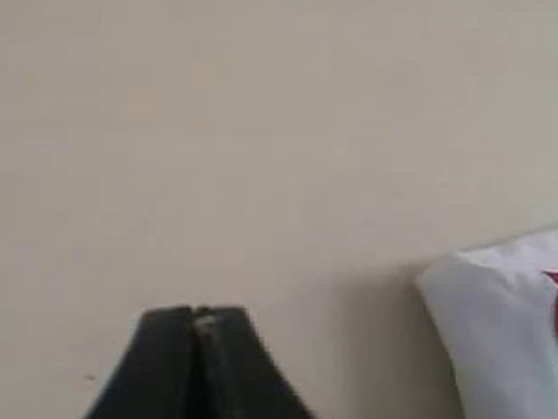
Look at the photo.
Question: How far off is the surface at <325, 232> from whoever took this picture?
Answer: Around 18.4 in.

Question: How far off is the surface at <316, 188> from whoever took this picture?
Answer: Around 18.7 in.

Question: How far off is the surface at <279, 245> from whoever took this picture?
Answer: Around 18.0 in.

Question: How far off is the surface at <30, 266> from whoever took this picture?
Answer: Around 16.2 in.

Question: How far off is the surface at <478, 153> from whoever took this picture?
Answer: Around 20.3 in.

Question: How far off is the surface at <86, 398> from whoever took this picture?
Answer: Around 15.7 in.

